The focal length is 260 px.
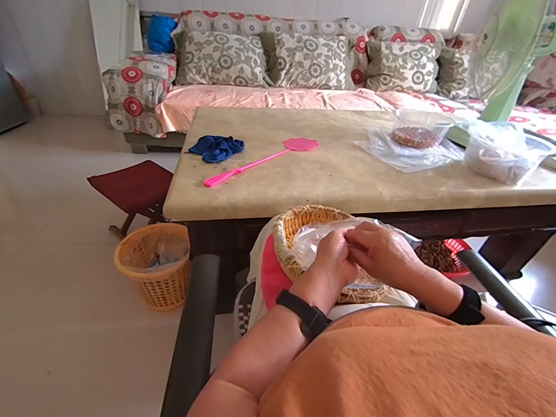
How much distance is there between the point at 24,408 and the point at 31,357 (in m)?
0.120

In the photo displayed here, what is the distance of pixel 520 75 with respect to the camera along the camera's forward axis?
39.95 inches

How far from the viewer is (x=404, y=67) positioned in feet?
7.681

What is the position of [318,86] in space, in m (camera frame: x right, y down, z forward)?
(0.350, -1.065, 2.298)

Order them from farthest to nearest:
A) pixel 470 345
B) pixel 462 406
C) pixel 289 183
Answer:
pixel 289 183 → pixel 470 345 → pixel 462 406

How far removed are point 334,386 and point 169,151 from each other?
6.618ft

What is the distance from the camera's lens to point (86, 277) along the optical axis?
0.961 m

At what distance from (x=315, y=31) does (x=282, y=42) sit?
34.4 cm

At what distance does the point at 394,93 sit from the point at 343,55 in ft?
1.845

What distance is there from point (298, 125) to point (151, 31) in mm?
1696

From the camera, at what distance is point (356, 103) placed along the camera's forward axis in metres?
1.996

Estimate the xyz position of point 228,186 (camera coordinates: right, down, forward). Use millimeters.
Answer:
(-135, -59, 713)

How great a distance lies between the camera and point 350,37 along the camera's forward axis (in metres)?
2.302

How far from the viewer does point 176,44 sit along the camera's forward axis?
2.173m

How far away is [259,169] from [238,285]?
17.43 inches

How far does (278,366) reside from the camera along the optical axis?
290mm

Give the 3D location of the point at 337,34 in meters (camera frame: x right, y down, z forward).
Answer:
(0.533, -1.547, 2.337)

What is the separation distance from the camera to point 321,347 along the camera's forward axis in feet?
0.716

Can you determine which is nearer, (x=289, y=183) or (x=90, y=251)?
(x=289, y=183)

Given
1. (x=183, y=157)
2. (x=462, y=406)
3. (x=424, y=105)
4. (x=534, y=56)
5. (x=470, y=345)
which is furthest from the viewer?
(x=424, y=105)

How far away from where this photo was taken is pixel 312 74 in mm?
2243

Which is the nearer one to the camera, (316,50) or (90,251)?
(90,251)

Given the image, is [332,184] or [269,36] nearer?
[332,184]
